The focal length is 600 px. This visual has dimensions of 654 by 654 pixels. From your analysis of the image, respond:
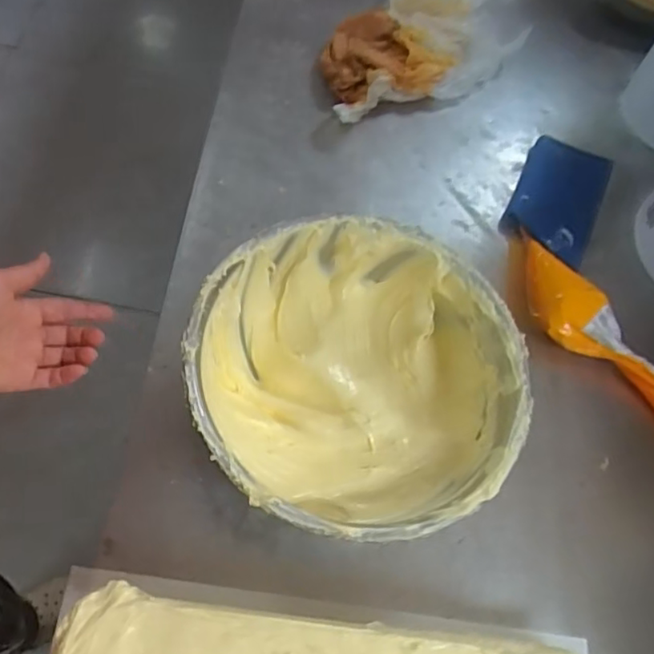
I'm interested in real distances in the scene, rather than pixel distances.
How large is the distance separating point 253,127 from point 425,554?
0.472 m

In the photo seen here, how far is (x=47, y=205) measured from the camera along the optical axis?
1.325 metres

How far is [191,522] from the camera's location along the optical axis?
0.489 m

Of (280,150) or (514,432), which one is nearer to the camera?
(514,432)

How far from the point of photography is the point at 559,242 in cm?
64.7

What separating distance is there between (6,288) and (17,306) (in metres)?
0.017

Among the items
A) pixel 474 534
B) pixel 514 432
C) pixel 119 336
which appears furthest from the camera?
pixel 119 336

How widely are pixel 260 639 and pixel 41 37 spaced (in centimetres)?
149.6

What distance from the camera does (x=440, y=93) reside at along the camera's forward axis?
68.5cm

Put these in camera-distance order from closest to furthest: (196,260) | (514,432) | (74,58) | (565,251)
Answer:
(514,432) → (196,260) → (565,251) → (74,58)

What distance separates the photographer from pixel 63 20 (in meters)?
1.444

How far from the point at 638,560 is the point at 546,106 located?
1.634 feet

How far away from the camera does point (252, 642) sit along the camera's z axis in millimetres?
376

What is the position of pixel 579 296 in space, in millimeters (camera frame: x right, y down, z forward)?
(235, -29, 579)

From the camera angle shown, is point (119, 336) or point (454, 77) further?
point (119, 336)

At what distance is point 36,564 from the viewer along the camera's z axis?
40.85 inches

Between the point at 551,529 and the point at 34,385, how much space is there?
44.1cm

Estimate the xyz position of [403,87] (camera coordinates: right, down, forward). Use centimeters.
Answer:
(8.3, -26.4, 66.7)

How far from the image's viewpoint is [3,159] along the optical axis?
132.3 centimetres

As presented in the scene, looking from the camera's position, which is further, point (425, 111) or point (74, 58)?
point (74, 58)

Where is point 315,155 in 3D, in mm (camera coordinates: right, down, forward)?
(-14, -187, 655)

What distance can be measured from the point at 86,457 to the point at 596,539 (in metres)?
0.994

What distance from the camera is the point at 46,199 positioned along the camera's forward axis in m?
1.331
